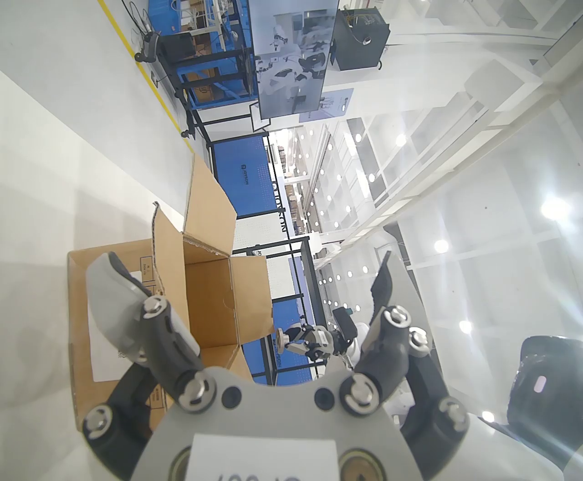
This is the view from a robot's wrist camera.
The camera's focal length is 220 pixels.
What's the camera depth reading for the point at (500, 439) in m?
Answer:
Roughly 0.35 metres.
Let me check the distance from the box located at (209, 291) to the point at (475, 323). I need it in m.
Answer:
It comes to 5.51 metres.
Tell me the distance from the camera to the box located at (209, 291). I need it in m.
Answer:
Somewhere near 0.56 metres.
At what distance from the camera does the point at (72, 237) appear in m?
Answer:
It's about 0.29 metres away.
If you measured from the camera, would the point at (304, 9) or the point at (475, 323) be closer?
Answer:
The point at (304, 9) is closest.
